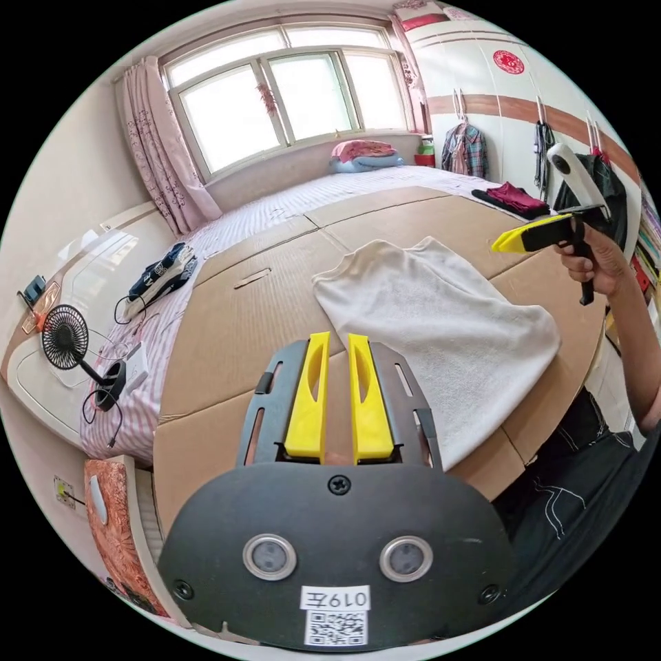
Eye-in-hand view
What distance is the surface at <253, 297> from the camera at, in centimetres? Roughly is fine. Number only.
46
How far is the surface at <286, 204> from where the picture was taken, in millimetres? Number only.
1247
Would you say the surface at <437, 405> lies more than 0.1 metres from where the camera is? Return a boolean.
True
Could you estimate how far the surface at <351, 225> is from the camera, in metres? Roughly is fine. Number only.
0.61
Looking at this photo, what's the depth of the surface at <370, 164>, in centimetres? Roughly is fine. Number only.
157
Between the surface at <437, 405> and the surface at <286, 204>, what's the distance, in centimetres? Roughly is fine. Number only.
156
